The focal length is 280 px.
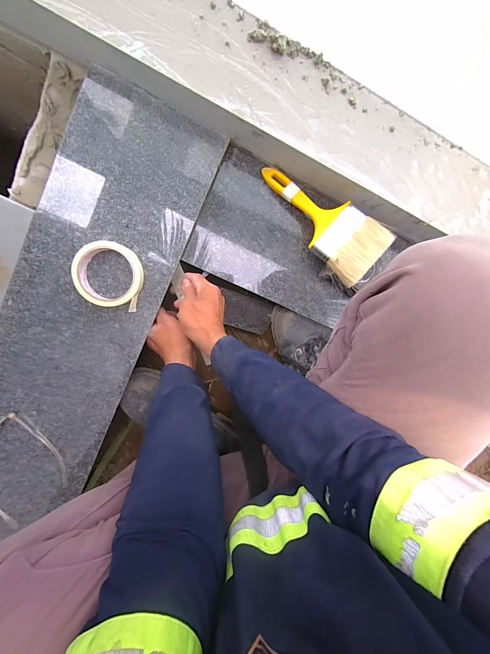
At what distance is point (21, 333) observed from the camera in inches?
16.79

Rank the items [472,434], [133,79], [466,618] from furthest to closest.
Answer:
[133,79]
[472,434]
[466,618]

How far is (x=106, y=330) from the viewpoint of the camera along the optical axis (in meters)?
0.442

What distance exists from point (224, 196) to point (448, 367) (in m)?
0.397

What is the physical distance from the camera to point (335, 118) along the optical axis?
383mm

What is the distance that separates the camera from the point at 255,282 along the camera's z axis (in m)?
0.477

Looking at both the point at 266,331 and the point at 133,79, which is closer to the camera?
the point at 133,79

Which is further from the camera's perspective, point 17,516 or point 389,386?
point 17,516

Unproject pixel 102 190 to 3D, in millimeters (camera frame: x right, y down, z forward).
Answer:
(-214, -204, 412)

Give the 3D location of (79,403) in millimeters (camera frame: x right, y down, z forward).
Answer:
(-273, 127, 454)

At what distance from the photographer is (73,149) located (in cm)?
40.0

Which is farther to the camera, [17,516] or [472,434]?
[17,516]

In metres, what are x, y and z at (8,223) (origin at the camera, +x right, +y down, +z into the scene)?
(-0.320, -0.140, 0.372)

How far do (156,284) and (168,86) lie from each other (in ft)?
0.939

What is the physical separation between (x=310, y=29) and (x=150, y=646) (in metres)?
2.101

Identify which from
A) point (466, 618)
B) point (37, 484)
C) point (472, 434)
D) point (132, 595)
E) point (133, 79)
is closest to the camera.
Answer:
point (466, 618)

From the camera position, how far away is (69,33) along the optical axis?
0.373m

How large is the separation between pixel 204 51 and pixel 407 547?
21.44 inches

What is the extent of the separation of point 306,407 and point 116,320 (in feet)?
1.078

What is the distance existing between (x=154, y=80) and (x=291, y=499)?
57.2 centimetres

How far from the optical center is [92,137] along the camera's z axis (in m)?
0.402

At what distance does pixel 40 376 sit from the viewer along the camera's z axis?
439 mm

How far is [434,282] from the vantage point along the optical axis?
182 millimetres
